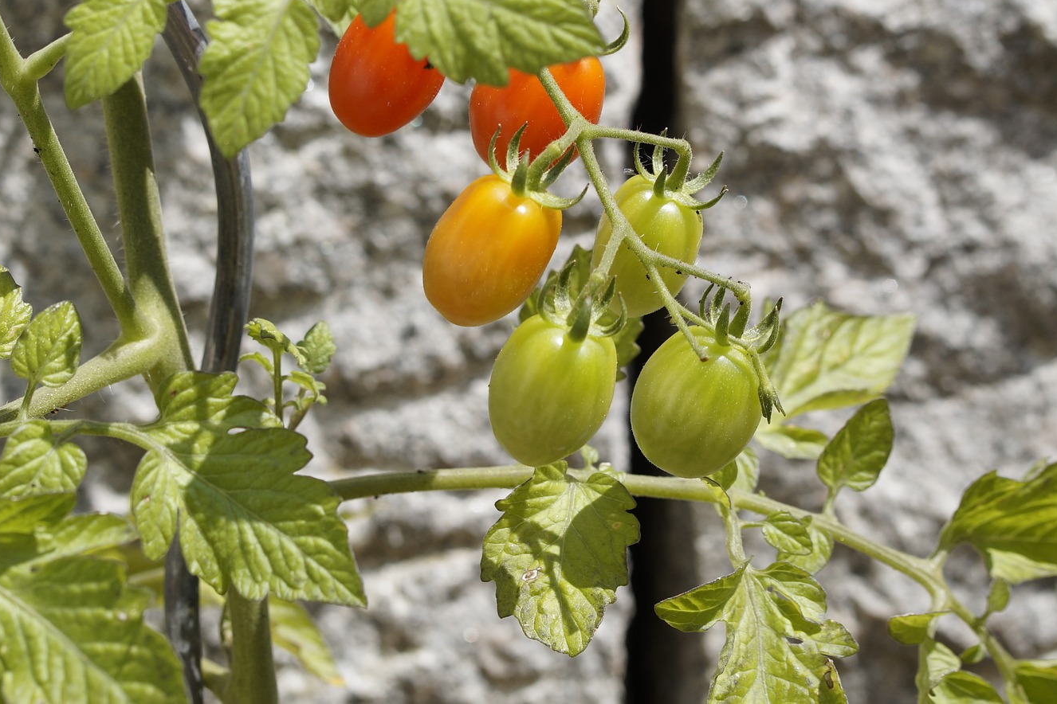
the unripe green tomato at (550, 391) observed depth (centimeters):
30.7
range to the green stem at (21, 84) (centimeters):
29.4
depth to the cherry tomato at (487, 252) (centimeters):
32.1
the spot at (560, 334) z distance from camera (centimeters):
31.4
the spot at (519, 512) depth value (centimeters):
32.7
